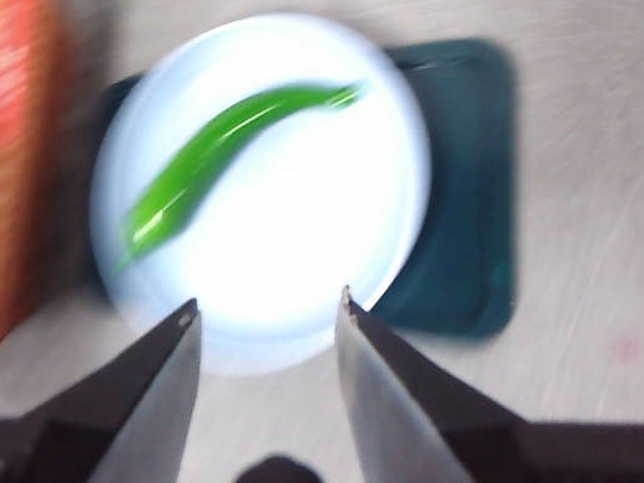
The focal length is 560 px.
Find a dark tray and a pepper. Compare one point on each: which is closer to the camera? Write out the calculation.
Dark tray: pixel (453, 286), depth ≈ 28.0 cm
Pepper: pixel (165, 209), depth ≈ 32.3 cm
Comparison: 28.0 < 32.3
Closer: dark tray
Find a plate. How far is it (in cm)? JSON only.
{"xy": [313, 213], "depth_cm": 31.3}
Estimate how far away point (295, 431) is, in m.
0.307
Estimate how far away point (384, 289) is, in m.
0.271
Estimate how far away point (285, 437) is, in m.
0.309
